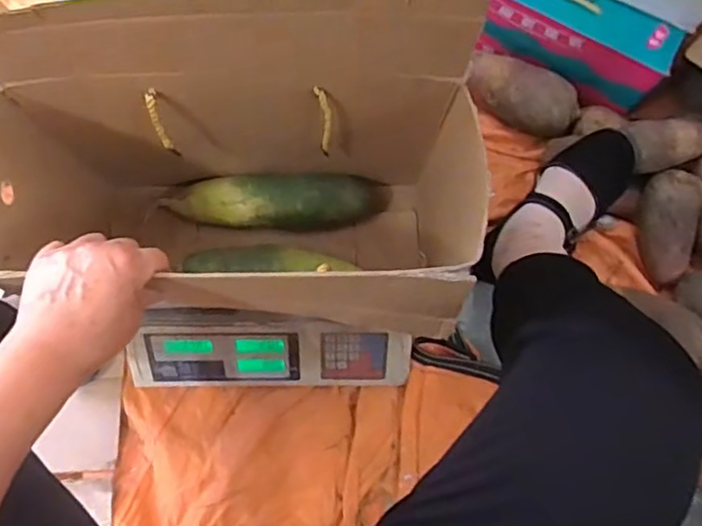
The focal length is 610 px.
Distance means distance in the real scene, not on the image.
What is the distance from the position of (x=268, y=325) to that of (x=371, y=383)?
0.154 m

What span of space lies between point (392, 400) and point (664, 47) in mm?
527

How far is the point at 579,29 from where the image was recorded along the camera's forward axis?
725 mm

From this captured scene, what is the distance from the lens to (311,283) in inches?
17.47

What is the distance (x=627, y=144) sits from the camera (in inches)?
27.89

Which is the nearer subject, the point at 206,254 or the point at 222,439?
the point at 206,254

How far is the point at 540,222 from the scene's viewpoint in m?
0.690

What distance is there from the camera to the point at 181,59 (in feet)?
1.422

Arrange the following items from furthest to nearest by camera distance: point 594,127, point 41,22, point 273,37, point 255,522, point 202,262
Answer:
point 594,127 > point 255,522 > point 202,262 > point 273,37 > point 41,22

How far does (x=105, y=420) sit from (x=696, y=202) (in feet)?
2.491

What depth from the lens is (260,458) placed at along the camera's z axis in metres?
0.733

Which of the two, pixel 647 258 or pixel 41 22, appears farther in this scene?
pixel 647 258

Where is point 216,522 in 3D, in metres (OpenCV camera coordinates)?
(-0.159, 0.305, 0.716)

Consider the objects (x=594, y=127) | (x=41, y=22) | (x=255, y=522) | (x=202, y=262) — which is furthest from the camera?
(x=594, y=127)

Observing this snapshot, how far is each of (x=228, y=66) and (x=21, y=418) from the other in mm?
282

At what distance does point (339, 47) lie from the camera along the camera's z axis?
0.427m

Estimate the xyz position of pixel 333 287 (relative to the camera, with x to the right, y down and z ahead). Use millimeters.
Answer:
(-13, 18, 447)

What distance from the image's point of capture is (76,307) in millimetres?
367

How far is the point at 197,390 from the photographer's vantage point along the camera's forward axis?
2.500ft

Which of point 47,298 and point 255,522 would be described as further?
point 255,522

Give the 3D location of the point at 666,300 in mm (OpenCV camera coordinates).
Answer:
(384, 46, 758)

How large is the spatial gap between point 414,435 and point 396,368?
0.278ft

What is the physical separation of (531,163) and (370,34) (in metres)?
0.464
